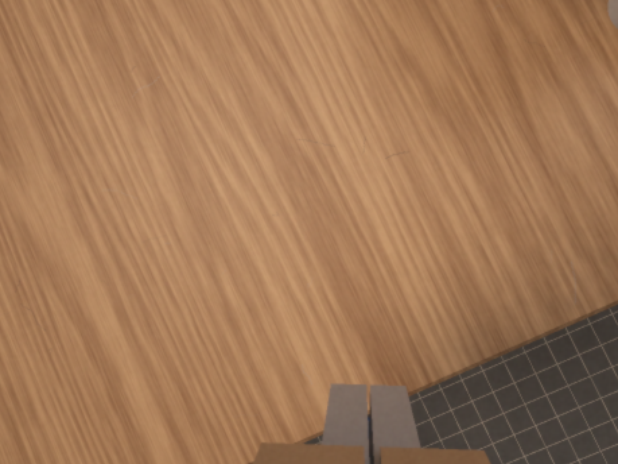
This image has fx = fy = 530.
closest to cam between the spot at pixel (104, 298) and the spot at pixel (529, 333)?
the spot at pixel (529, 333)
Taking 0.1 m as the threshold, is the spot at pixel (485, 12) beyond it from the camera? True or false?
true
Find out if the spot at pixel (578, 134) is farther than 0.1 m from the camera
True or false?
true
